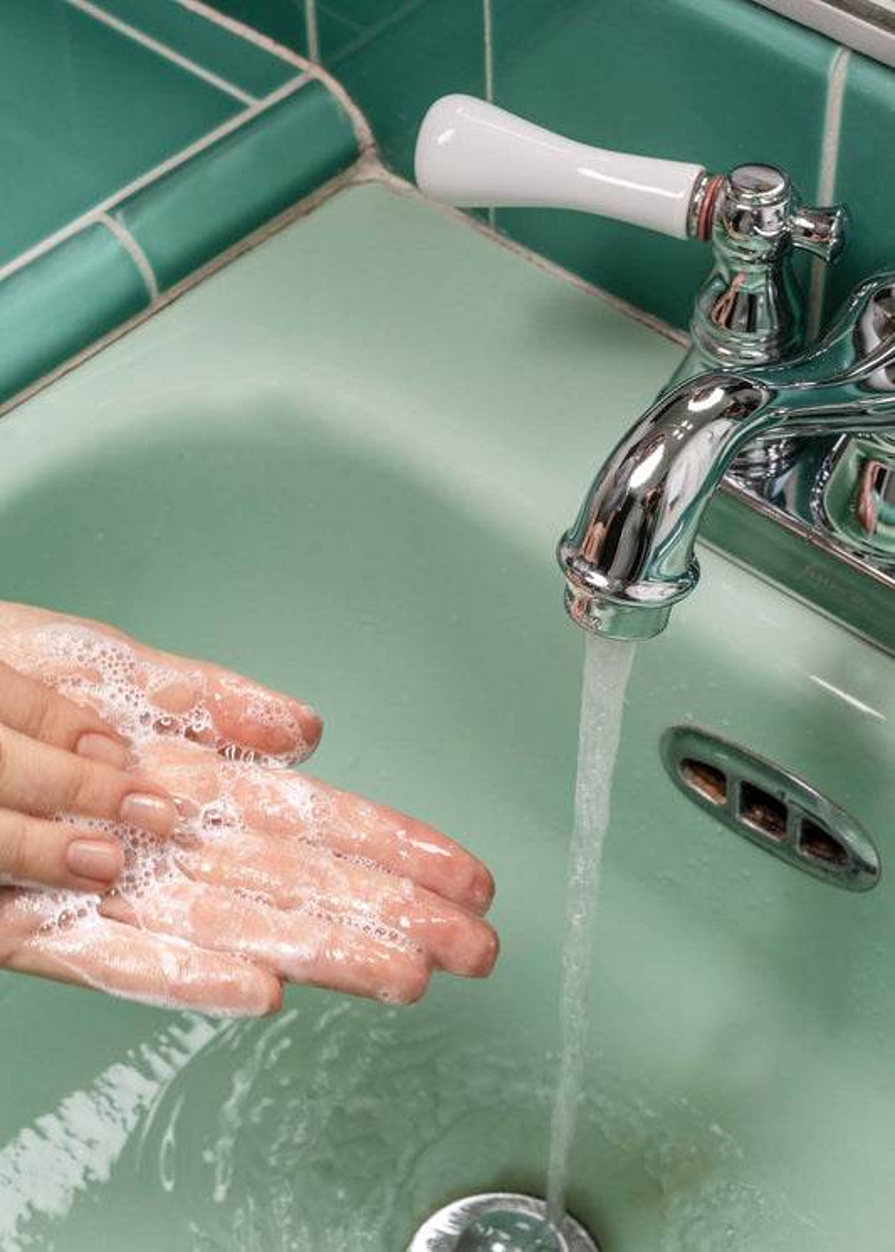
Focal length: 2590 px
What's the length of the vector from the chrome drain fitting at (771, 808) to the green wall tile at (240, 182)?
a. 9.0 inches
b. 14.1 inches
a
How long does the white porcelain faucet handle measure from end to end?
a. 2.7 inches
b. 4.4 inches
a
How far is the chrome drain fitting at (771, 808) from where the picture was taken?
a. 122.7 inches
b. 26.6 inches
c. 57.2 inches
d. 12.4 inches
b
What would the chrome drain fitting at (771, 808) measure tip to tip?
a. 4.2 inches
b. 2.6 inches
b
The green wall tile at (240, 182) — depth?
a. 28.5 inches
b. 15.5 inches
a
